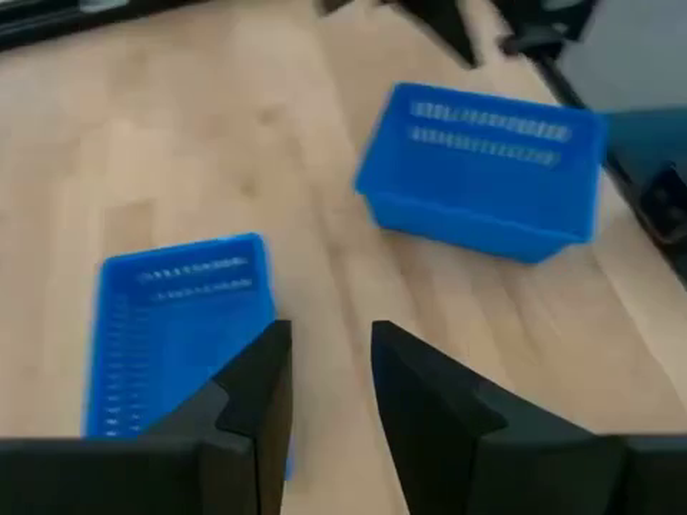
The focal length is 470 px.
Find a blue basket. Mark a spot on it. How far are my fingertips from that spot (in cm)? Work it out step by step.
Where the fingertips would meet: at (333, 343), depth: about 11.0 cm
Blue basket: at (478, 178), depth: about 37.5 cm
Forward = object depth - fingertip depth = 37.5 - 11.0 = 26.5 cm
Right of the fingertips: about 14.3 cm
Down from the fingertips: about -8.7 cm
Total distance = sqrt(forward^2 + right^2 + down^2) = sqrt(26.5^2 + 14.3^2 + (-8.7)^2) = 31.3 cm
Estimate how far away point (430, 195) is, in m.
0.374
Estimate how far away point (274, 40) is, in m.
0.499
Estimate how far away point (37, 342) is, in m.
0.361
